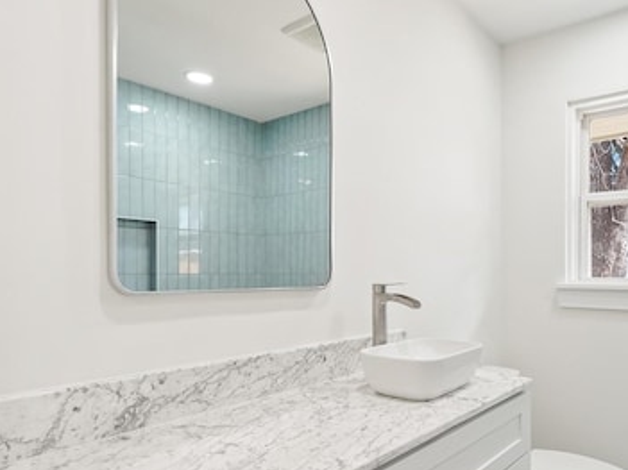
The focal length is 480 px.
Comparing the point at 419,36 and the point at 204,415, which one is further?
the point at 419,36

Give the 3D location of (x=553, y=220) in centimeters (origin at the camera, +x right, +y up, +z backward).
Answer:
(115, 7, -213)

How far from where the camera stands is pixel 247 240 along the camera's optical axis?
4.29 feet

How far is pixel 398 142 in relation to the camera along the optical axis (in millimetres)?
1735

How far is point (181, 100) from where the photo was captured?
48.5 inches

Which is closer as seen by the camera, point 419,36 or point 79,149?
point 79,149

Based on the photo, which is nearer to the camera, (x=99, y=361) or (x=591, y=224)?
(x=99, y=361)

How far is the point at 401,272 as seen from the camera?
170 centimetres

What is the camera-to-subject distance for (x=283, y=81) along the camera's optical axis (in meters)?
1.42

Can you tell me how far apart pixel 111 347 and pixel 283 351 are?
0.42 meters

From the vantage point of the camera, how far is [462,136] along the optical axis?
2072mm

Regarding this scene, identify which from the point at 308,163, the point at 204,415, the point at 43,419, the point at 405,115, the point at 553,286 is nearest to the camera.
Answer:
the point at 43,419

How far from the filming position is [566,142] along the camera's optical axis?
2.12 m

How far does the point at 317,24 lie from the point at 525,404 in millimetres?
1286

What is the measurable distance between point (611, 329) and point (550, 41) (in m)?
1.40

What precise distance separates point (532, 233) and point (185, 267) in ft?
5.57

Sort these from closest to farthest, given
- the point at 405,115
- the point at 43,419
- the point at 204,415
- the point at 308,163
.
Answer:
1. the point at 43,419
2. the point at 204,415
3. the point at 308,163
4. the point at 405,115

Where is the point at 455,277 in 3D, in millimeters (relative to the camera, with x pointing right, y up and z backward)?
(611, -185, -1963)

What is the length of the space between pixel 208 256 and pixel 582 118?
1.89m

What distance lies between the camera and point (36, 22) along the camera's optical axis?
1.03m

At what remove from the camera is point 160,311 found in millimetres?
1137

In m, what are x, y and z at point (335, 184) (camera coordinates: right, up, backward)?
(0.08, 0.15, -1.51)

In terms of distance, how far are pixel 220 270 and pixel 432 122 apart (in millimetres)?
1098
